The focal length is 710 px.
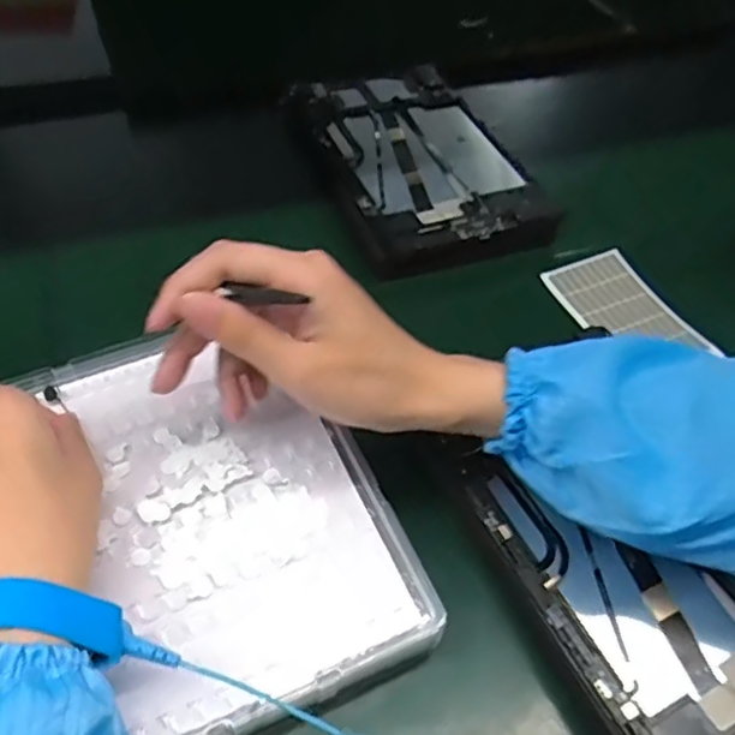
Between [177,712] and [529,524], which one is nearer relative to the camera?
[177,712]

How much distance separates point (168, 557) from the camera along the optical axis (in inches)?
13.24

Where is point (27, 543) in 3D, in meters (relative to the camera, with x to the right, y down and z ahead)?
(-0.131, 0.068, 0.274)

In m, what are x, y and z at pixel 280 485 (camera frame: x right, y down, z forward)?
(-0.044, 0.060, 0.360)

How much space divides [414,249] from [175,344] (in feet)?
0.78

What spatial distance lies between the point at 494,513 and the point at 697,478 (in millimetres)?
100

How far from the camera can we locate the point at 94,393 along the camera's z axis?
1.288ft

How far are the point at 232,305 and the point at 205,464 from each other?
9.8 centimetres

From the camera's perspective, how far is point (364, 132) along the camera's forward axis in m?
0.61

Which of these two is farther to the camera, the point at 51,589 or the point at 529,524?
the point at 529,524

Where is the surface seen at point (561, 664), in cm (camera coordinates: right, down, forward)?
(8.9, 13.7, 32.9)

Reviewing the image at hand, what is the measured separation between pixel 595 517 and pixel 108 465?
0.24 metres

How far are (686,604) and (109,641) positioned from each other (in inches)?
10.83

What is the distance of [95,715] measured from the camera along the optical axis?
0.24 m

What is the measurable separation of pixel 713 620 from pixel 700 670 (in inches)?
1.65

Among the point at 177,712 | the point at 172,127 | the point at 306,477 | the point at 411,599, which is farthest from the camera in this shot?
the point at 172,127

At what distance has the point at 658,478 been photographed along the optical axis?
0.31 m

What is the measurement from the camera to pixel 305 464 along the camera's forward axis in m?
0.37

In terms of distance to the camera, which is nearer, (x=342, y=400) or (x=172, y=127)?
(x=342, y=400)

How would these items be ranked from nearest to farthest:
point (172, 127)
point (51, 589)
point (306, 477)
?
point (51, 589), point (306, 477), point (172, 127)

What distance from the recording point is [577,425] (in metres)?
0.31

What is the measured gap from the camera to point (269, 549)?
1.113 ft

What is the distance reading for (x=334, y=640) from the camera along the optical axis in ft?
1.07
